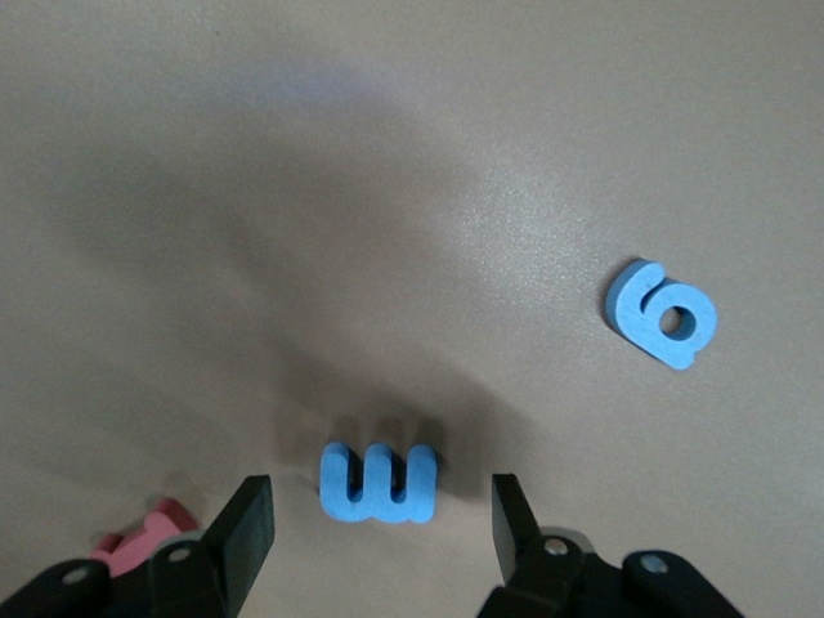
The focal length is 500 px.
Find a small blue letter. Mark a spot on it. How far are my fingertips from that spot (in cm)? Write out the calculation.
Where the fingertips would meet: at (382, 492), depth ~ 16.4 cm
Small blue letter: at (641, 292), depth ~ 14.6 cm
Ahead = object depth - fingertip depth = 14.6 - 16.4 = -1.8 cm
Right of the fingertips ~ 7.8 cm
Down from the fingertips ~ -6.5 cm
Total distance = sqrt(ahead**2 + right**2 + down**2) = sqrt((-1.8)**2 + 7.8**2 + (-6.5)**2) = 10.3 cm
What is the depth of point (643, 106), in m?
0.141
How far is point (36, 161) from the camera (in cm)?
13.8
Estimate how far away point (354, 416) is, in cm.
15.7
